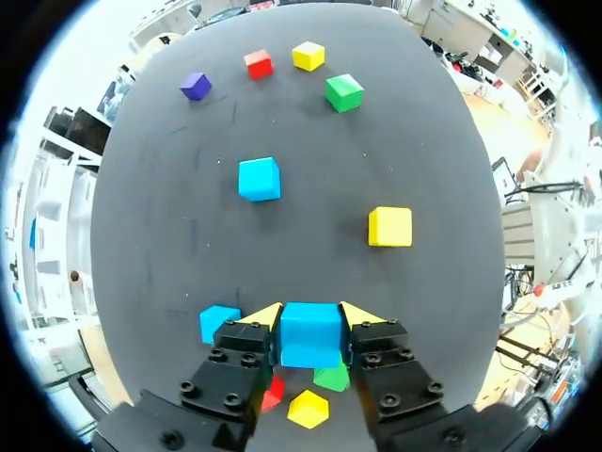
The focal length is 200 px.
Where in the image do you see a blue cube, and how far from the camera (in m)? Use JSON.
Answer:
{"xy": [310, 335], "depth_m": 0.088}

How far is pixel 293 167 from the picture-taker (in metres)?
0.186

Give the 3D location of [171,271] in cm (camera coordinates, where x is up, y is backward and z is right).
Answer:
(-4.7, -18.2, -15.7)

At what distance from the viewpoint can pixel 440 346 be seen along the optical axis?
6.25 inches

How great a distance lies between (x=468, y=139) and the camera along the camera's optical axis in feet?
0.600

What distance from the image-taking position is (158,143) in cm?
20.3

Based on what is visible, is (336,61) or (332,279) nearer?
(332,279)

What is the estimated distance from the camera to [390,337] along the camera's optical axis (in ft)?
0.217

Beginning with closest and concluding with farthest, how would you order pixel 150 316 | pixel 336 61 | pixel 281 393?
1. pixel 281 393
2. pixel 150 316
3. pixel 336 61

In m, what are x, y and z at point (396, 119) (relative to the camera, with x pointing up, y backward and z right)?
(0.129, -0.189, 0.100)

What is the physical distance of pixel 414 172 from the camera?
18.1 cm

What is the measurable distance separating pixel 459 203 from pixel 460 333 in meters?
0.152

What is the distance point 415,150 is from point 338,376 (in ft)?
0.780

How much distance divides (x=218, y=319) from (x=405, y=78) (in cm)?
37.1

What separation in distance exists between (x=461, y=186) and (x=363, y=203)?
0.420 feet

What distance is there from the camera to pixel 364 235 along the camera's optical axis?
0.177 m

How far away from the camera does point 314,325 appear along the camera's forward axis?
3.48 inches
